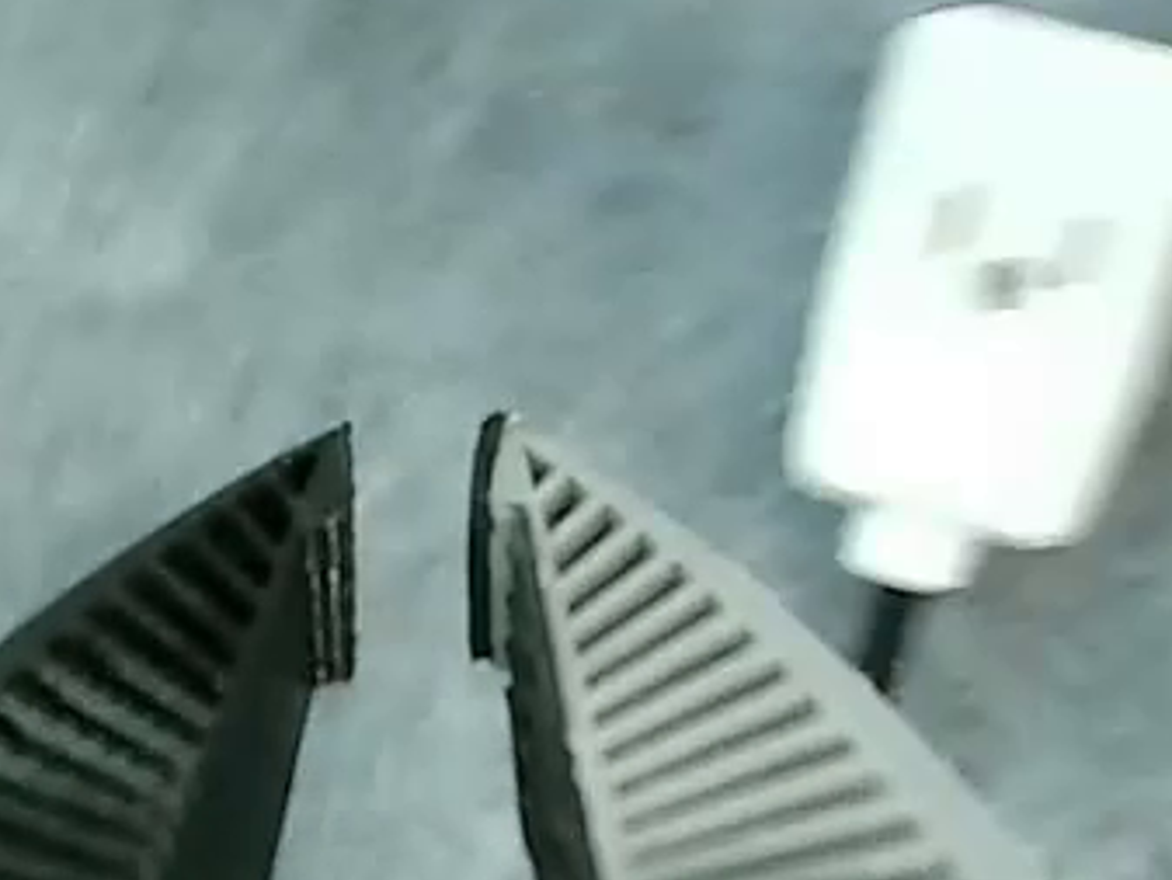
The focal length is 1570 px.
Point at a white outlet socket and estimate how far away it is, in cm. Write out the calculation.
Position in the image: (1013, 276)
Edges: (926, 595), (1087, 30)
Apparent size = √((1087 - 926)² + (595 - 30)²) = 587 px
Actual size ≈ 5.7 cm
Depth = focal length × actual size / apparent size = 1570 × 5.7 / 587 = 15.2 cm
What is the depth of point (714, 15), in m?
0.172
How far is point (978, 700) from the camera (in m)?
0.172
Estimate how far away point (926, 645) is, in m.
0.173
